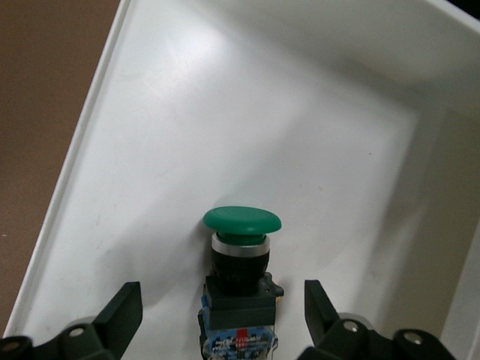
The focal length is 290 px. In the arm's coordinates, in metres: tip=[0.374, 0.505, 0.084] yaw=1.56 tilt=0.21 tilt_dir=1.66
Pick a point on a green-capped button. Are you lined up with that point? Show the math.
Green-capped button: at (240, 259)
Spot straight below the gripper: (222, 286)
Gap right in the picture: about 0.004 m
Gap up in the picture: about 0.026 m
Picture right, in the arm's axes = (cos(yaw), sin(yaw)) = (cos(1.56), sin(1.56)) = (0.011, 1.000)
Picture up, in the arm's axes = (-sin(yaw), cos(yaw)) = (-1.000, 0.011)
Move = gap right * picture right + gap up * picture up = 0.004 * (0.011, 1.000) + 0.026 * (-1.000, 0.011) = (-0.026, 0.004) m
Goal = tip + move = (0.374, 0.505) + (-0.026, 0.004) = (0.348, 0.509) m
Distance to move = sqrt((-0.026)^2 + 0.004^2) = 0.026 m
Lined up (within 0.02 m)? 0.026 >= 0.02, so no
